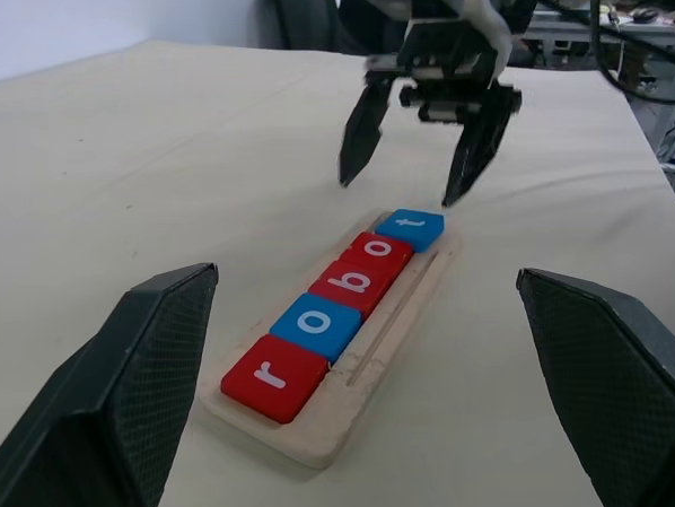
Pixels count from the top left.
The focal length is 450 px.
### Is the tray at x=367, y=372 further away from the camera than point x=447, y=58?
No.

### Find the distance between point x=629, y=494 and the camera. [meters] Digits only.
0.065

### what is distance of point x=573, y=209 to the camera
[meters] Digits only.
0.307

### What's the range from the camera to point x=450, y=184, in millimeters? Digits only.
253

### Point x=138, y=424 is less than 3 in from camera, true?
Yes.

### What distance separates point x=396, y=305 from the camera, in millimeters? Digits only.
202

